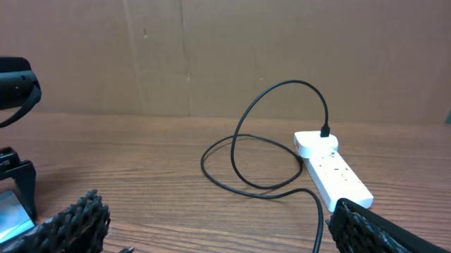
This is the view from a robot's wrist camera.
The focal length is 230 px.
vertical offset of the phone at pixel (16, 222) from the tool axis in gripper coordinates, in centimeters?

17.5 centimeters down.

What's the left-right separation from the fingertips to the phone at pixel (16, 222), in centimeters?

28.0 centimeters left.

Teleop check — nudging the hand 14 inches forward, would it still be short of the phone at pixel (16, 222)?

No.

